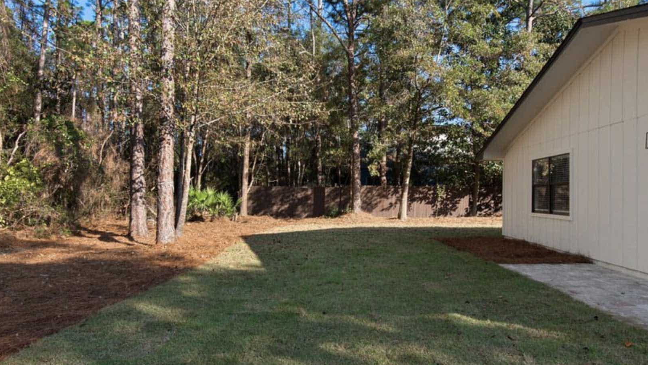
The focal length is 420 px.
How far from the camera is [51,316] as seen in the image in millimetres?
4352

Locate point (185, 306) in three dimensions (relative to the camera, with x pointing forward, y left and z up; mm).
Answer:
(4640, 1443, -1301)

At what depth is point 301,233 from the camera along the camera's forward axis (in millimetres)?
11743

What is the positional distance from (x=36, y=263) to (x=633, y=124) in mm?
9407

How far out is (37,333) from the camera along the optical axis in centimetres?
384

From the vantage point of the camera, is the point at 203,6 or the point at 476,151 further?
the point at 476,151

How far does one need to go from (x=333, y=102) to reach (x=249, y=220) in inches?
249

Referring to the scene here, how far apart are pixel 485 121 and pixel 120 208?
1336 cm

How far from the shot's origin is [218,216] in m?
15.3

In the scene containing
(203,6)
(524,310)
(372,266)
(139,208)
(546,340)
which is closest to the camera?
(546,340)

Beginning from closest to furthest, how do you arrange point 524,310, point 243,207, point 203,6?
1. point 524,310
2. point 203,6
3. point 243,207

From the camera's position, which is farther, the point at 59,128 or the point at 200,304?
the point at 59,128

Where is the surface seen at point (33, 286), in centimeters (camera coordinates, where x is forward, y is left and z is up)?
(563, 360, -129)

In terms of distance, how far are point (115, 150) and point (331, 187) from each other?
9.17 m

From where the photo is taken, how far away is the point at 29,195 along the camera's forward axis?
999 cm

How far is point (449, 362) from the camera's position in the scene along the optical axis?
2979mm

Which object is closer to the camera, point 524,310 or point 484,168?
point 524,310

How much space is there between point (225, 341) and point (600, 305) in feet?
12.4

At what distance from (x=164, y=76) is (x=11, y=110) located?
5943 mm

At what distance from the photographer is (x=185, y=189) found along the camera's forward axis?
9.60 metres

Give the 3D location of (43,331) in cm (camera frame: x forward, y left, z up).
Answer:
(389, 240, -128)

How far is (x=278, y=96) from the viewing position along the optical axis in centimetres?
1059

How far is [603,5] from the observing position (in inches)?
752
